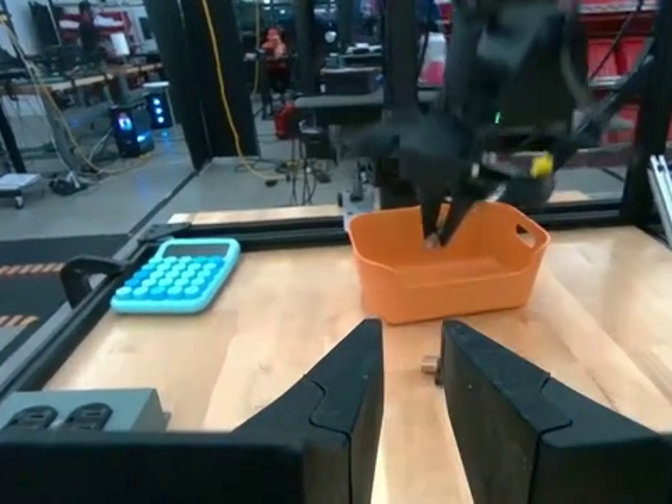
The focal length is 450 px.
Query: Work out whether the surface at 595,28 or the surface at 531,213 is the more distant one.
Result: the surface at 595,28
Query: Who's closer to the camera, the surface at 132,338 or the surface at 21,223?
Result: the surface at 132,338
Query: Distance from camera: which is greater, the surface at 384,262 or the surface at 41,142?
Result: the surface at 41,142
